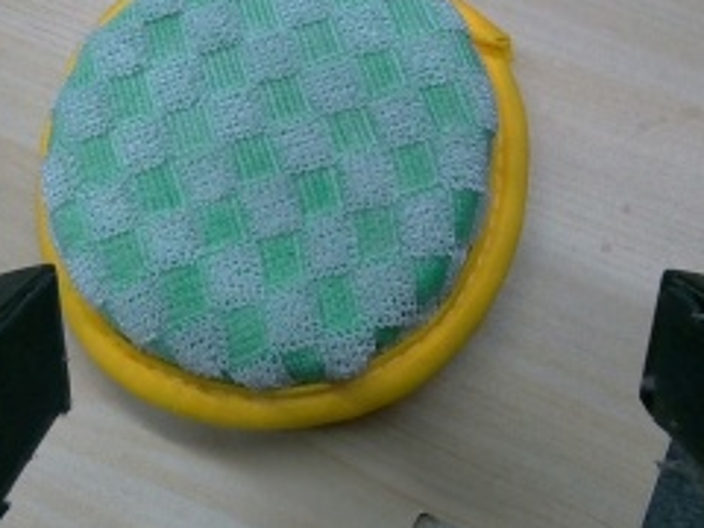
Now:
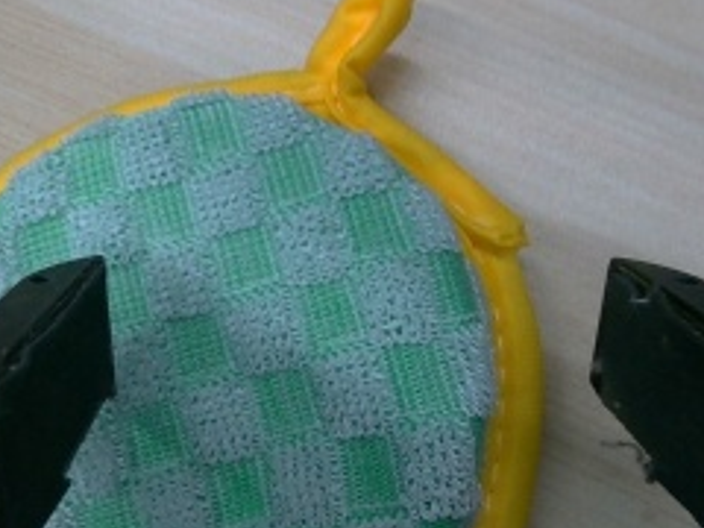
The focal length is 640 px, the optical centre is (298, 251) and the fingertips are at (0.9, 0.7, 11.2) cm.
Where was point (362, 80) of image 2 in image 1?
out of view
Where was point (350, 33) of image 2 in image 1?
out of view
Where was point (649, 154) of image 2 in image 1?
[604, 9]
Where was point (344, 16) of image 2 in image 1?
out of view
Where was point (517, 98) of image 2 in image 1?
out of view
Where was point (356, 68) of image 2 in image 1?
out of view
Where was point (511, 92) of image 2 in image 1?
out of view
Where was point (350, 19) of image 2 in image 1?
out of view
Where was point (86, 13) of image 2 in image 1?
out of view
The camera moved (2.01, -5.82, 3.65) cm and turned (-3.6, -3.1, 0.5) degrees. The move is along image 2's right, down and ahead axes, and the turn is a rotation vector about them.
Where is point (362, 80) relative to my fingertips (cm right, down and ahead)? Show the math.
In image 1: out of view, so can't triangulate
Depth by eye ≈ 12.4 cm
Right of the camera = (x - centre x) · depth / focal length = (362 - 298) · 12.4 / 640 = 1.2 cm
Down from the camera = (y - centre y) · depth / focal length = (80 - 251) · 12.4 / 640 = -3.3 cm
Offset = (right, down, depth) - fingertips = (1.2, -3.3, 12.4) - (0.9, 0.7, 11.2) = (0.3, -4.0, 1.2) cm
Would closing now pinch that exact spot? no
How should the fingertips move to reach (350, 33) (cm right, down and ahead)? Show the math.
In image 1: out of view, so can't triangulate
Depth by eye ≈ 12.3 cm
Right of the camera = (x - centre x) · depth / focal length = (350 - 298) · 12.3 / 640 = 1.0 cm
Down from the camera = (y - centre y) · depth / focal length = (33 - 251) · 12.3 / 640 = -4.2 cm
Offset = (right, down, depth) - fingertips = (1.0, -4.2, 12.3) - (0.9, 0.7, 11.2) = (0.1, -4.9, 1.1) cm
Would closing now pinch that exact spot? no
